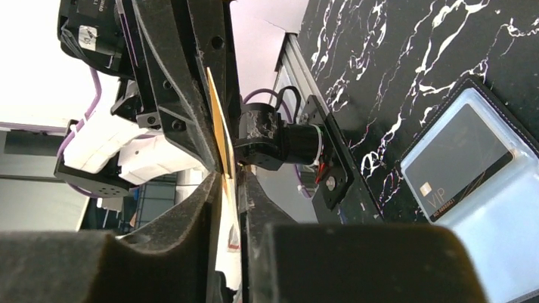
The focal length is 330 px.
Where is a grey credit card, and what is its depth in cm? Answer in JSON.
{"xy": [466, 154], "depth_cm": 23.9}
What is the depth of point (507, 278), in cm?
20.4
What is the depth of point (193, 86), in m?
0.188
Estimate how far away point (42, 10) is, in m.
0.637
